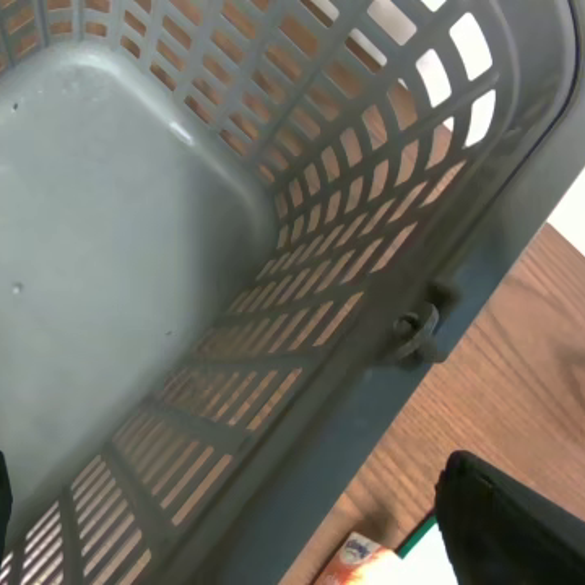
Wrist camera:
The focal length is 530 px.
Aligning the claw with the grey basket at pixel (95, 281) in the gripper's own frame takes 8.8 cm left and 8.5 cm down.
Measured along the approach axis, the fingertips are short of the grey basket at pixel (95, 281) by 26.8 cm.
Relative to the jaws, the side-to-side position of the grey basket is 8.8 cm left.
